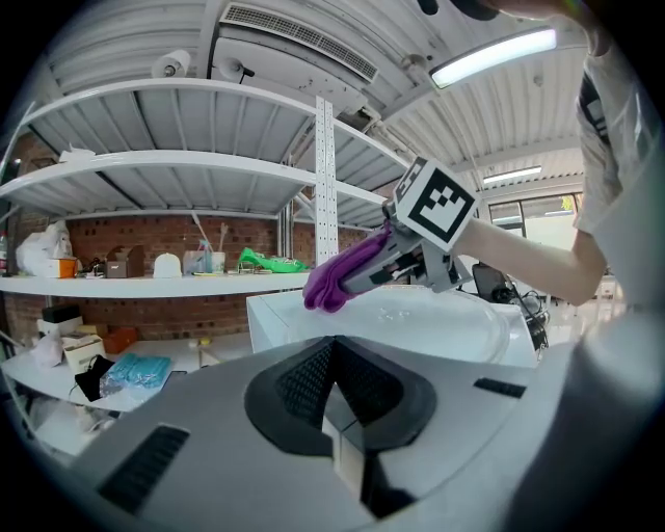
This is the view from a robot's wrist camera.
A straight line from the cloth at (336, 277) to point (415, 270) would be 10.6 centimeters long.
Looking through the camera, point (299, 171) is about 57.7 centimeters away.
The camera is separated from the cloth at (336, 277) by 21.3 centimeters.
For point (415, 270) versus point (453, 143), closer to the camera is point (415, 270).
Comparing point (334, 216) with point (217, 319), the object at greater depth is point (217, 319).
